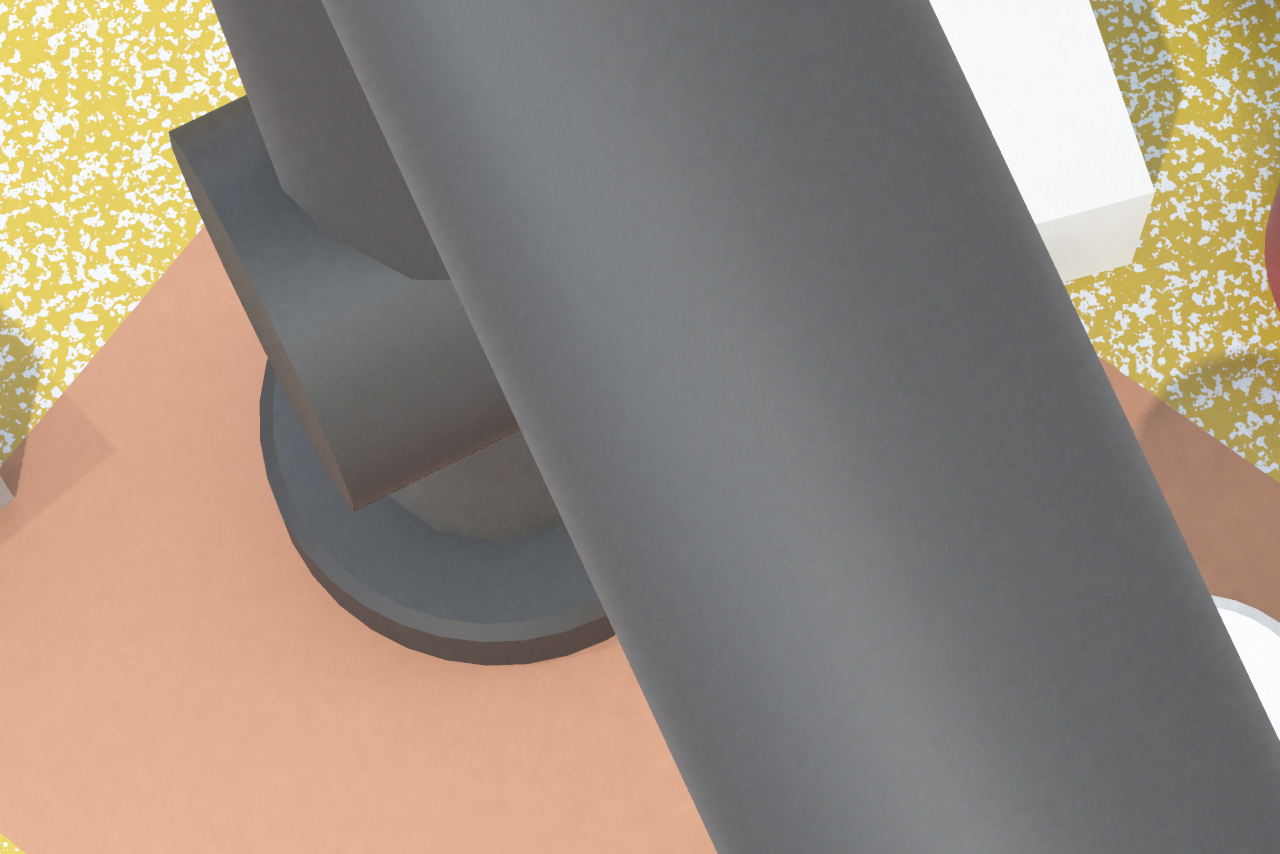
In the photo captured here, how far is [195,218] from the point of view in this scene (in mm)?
1081

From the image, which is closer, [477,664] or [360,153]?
[360,153]

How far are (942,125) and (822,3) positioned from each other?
0.90 inches

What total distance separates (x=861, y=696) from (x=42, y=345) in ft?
2.055

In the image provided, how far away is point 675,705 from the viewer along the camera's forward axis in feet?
1.640

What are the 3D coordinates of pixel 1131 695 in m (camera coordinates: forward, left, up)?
(0.481, -0.063, -0.034)

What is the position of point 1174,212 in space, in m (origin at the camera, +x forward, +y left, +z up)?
(1.078, -0.152, 0.061)

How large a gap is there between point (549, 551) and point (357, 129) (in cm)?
24.6

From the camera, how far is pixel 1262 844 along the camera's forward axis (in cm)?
48.5

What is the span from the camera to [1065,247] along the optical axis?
104.2cm

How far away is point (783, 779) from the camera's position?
0.487 m

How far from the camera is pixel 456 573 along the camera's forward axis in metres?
1.013

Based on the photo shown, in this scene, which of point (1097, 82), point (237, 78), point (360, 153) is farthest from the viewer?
point (237, 78)

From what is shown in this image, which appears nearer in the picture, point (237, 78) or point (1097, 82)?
point (1097, 82)

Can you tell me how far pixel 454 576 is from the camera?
1.012 metres

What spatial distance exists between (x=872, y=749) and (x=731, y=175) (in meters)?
0.075

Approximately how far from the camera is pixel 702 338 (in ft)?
1.578

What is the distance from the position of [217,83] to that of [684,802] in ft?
0.822

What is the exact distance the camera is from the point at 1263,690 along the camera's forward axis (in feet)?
2.990

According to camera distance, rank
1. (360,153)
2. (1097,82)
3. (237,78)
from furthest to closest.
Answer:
(237,78)
(1097,82)
(360,153)

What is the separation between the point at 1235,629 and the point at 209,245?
0.329m

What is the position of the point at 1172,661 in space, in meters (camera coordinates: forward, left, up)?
(0.486, -0.068, -0.030)
